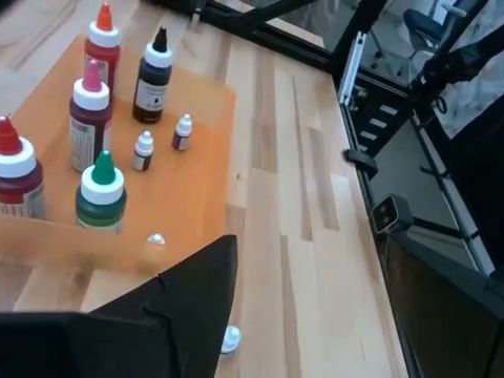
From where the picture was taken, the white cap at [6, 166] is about 8.6 inches away.
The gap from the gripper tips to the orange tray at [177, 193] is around 11.9 inches.
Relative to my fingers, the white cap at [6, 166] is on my left.
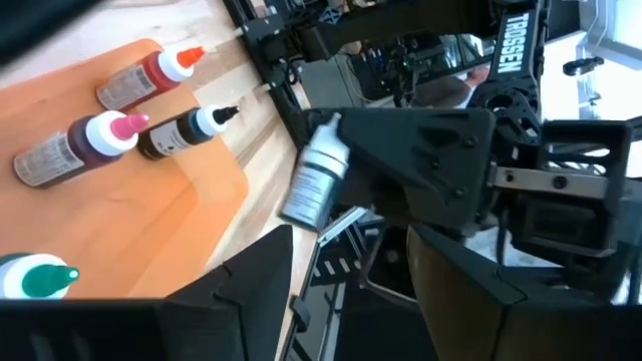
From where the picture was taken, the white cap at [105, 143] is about 8.3 inches away.
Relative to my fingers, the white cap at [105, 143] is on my left.
